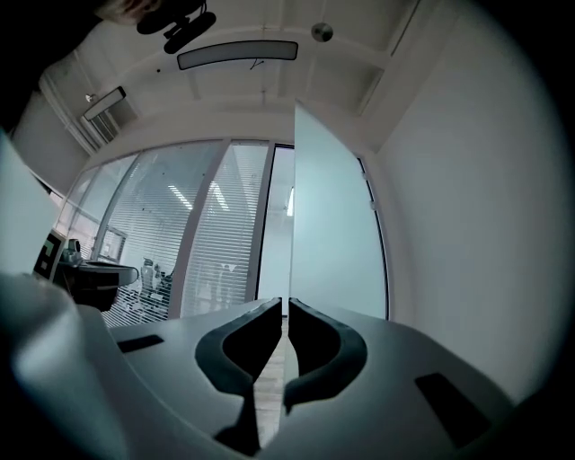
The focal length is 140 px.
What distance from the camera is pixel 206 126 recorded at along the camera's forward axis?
3.954 feet

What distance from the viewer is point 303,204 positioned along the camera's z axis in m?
0.413

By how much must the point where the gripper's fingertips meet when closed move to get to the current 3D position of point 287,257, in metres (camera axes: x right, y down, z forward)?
(0.006, 0.115, 0.698)

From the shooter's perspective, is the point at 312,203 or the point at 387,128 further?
the point at 387,128

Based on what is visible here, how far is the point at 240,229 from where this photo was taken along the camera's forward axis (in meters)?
0.830

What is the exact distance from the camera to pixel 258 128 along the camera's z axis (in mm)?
1231

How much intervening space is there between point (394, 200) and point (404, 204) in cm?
11.8

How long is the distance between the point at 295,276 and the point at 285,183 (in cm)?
84.2

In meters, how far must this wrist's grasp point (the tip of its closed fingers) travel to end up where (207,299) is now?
0.790

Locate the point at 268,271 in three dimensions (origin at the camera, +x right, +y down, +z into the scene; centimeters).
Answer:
(-11.0, 24.6, 76.1)

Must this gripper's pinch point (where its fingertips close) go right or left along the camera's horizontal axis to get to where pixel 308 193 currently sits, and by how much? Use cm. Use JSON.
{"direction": "right", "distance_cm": 8.0}

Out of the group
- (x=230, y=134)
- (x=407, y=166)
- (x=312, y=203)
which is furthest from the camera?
(x=230, y=134)

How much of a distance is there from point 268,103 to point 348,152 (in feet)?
4.734

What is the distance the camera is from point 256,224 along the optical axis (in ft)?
2.761

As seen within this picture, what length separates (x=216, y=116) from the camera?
1.303m

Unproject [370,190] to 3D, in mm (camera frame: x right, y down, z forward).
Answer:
(750, -347, 1083)

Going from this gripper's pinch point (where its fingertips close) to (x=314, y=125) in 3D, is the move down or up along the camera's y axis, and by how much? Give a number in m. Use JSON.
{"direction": "up", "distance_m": 0.726}

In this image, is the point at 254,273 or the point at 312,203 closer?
the point at 312,203

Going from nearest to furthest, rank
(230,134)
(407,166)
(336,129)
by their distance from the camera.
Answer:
(407,166)
(230,134)
(336,129)

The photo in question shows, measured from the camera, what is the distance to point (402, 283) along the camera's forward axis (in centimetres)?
77.8

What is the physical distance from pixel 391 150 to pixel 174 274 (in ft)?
6.946

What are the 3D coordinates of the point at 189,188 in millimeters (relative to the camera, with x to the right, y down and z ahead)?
(-756, -319, 891)

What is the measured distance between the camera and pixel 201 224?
31.86 inches

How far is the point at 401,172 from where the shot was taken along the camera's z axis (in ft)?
3.232

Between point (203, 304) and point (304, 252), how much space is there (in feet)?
2.310

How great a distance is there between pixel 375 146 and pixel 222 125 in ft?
6.130

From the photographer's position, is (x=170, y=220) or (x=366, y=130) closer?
(x=170, y=220)
